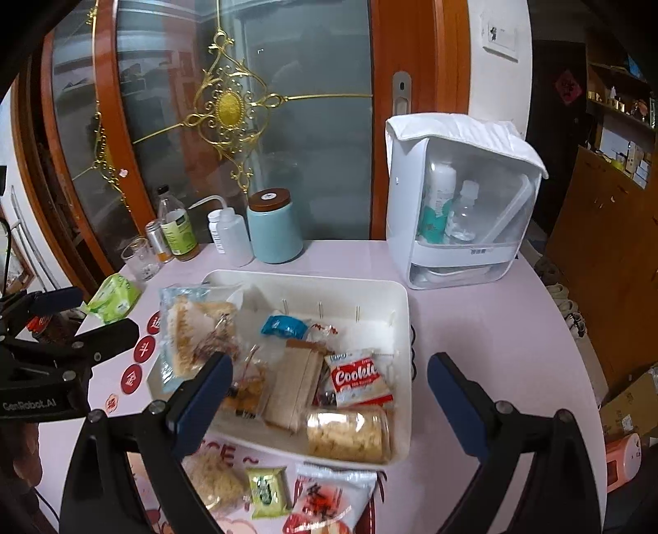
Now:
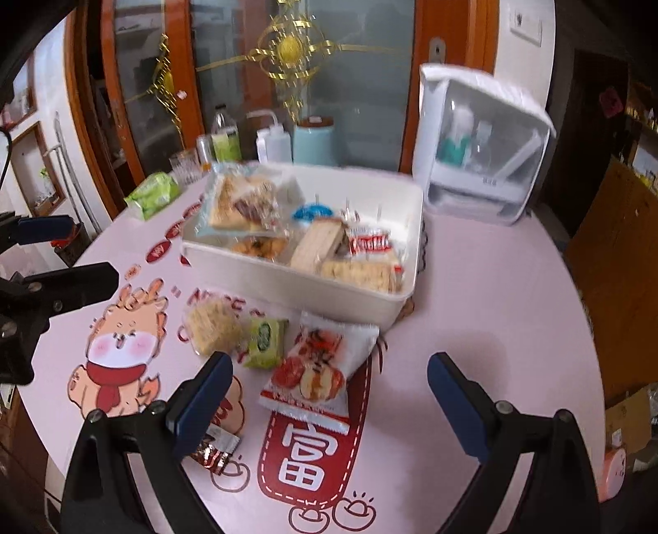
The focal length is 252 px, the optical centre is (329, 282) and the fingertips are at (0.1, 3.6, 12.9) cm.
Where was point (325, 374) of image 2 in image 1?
[332, 527]
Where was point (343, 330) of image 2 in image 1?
[341, 480]
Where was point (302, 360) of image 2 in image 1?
[307, 517]
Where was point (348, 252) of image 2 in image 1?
[331, 384]
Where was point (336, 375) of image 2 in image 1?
[342, 528]
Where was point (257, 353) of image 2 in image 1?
[262, 506]
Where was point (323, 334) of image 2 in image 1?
[322, 490]
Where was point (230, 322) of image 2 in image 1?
[227, 480]
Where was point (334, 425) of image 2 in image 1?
out of view
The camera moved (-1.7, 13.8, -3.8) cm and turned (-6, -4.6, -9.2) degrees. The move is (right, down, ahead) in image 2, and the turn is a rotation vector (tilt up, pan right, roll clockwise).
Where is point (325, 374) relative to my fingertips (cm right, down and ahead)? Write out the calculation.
Match in image 1: (332, 527)
Lens distortion: too large to triangulate
Estimated depth ≈ 22.1 cm
Right of the camera ≈ -0.3 cm
Down from the camera ≈ 8.5 cm
From the fingertips = (right, down, depth) - fingertips = (-0.3, 8.5, 22.1) - (0.1, 3.6, 12.9) = (-0.4, 4.9, 9.2) cm
Between the fingers? no
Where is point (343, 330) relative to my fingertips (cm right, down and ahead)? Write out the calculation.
Match in image 1: (341, 480)
Lens distortion: too large to triangulate
Estimated depth ≈ 26.4 cm
Right of the camera = (x - centre x) * depth / focal length = (343 - 329) * 26.4 / 252 = 1.5 cm
Down from the camera = (y - centre y) * depth / focal length = (330 - 282) * 26.4 / 252 = 5.0 cm
From the fingertips = (right, down, depth) - fingertips = (1.5, 5.0, 26.4) - (0.1, 3.6, 12.9) = (1.4, 1.4, 13.5) cm
Between the fingers? no
